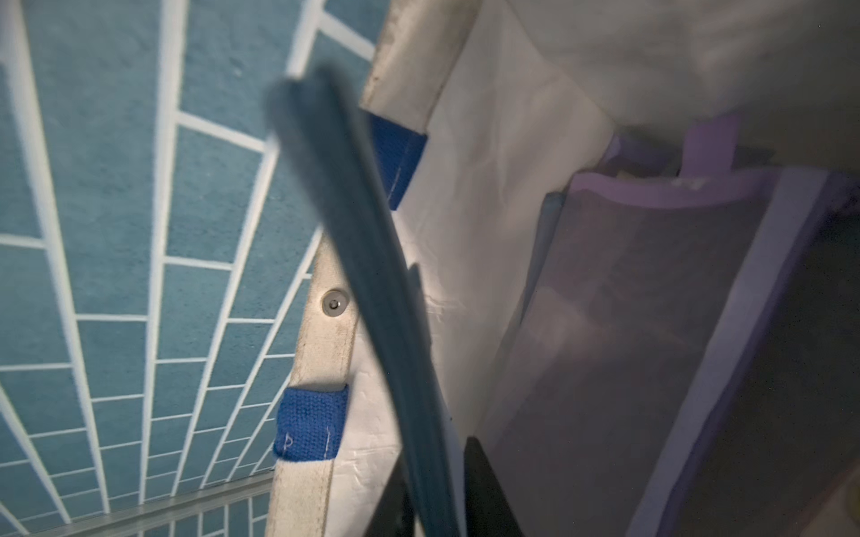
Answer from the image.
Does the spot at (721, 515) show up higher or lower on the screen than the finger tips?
In the photo, the spot at (721, 515) appears lower than the finger tips.
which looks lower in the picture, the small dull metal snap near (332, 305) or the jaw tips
The jaw tips are lower in the picture.
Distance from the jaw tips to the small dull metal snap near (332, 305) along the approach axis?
That'd be 7.7 cm.
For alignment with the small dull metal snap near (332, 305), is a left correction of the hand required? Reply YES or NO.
YES
